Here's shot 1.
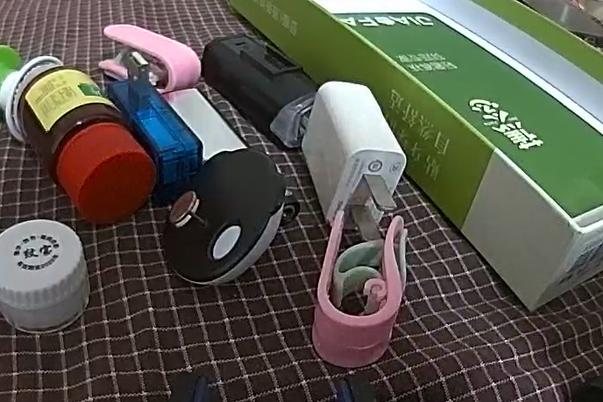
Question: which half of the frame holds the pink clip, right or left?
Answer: left

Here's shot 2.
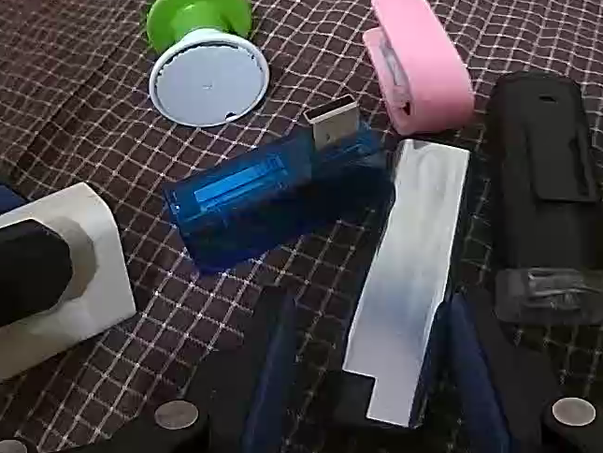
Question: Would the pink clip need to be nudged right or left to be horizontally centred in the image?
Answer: left

